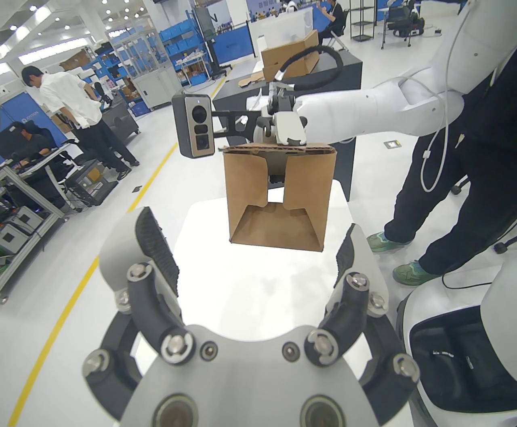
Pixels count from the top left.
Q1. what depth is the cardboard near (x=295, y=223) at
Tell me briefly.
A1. From the lens, the cardboard near (x=295, y=223) is about 15.8cm away.

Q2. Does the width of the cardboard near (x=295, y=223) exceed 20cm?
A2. no

